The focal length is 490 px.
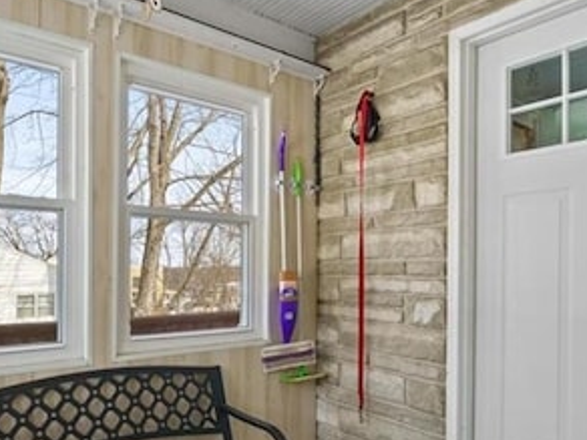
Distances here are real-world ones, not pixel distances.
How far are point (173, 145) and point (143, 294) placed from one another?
2.46 feet

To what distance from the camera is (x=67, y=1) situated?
1980 mm

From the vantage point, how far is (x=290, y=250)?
9.19 feet

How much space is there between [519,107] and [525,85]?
0.30ft

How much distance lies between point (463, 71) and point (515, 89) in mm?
227

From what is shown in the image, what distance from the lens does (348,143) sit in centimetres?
283

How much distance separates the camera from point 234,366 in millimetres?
2449

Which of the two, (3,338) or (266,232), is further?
(266,232)

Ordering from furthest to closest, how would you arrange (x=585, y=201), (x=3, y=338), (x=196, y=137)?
1. (x=196, y=137)
2. (x=585, y=201)
3. (x=3, y=338)

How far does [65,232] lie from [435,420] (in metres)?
1.85

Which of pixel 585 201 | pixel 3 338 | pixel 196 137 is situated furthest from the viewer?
pixel 196 137

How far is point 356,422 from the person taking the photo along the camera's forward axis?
8.59 ft

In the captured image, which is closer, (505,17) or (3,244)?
(3,244)

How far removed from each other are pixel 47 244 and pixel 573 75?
2194 mm

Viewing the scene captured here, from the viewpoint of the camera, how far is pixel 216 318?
2507 mm

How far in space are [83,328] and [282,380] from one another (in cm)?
118

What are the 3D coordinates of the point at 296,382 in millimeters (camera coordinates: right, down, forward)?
(-3, 920, 2722)

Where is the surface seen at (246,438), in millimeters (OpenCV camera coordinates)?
(-258, 1144, 2457)

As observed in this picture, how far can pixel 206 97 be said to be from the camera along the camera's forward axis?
2.54 m

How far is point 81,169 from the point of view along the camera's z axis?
199cm

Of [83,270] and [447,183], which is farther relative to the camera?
[447,183]

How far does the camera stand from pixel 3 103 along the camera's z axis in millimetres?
1853

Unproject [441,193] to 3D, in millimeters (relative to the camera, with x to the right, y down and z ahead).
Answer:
(637, -100, 2406)
